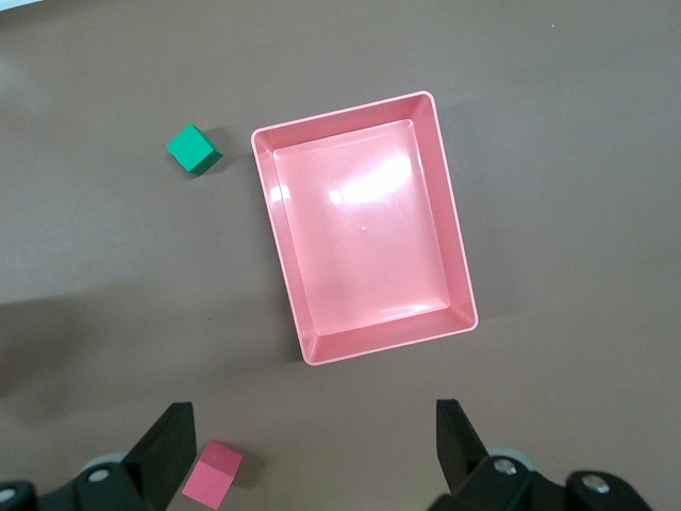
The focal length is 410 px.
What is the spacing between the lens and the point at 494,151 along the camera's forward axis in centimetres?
62.5

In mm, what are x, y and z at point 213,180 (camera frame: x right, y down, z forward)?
(-199, -118, 629)

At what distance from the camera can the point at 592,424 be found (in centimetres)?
66.7

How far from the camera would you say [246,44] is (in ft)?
2.000

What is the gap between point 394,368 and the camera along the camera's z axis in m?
0.658

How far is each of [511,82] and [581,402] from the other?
0.520m

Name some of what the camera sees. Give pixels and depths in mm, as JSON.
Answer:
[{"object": "pink tray", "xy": [270, 198], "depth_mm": 562}]

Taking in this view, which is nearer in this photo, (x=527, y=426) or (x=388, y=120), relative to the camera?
(x=388, y=120)

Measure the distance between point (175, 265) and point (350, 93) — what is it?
378 millimetres

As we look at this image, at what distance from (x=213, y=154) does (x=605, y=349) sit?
0.680 metres

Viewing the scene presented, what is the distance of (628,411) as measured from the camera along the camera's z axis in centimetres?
66.5

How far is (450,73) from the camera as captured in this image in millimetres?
613

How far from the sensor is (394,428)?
0.668 meters

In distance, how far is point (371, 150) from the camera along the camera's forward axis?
62.2 cm

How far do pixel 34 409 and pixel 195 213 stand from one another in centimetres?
41.7

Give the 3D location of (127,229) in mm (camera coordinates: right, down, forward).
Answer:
(-335, -43, 636)
